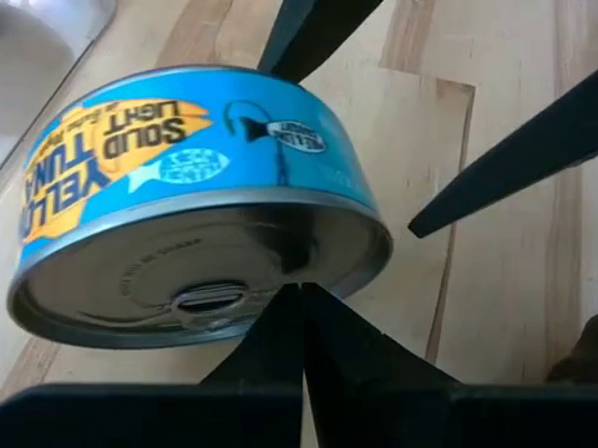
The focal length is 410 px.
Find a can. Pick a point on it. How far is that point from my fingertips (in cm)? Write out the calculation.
Where the fingertips would meet: pixel (302, 298), depth ~ 11.0 cm
Can: pixel (199, 203), depth ~ 6.0 cm
Ahead = object depth - fingertip depth = 6.0 - 11.0 = -5.0 cm
Right of the fingertips ~ -2.0 cm
Down from the fingertips ~ -2.3 cm
Straight-line distance = sqrt(ahead**2 + right**2 + down**2) = sqrt((-5.0)**2 + (-2.0)**2 + (-2.3)**2) = 5.9 cm
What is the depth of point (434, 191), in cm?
15.5
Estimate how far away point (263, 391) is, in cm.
3.5
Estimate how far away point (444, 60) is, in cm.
18.4
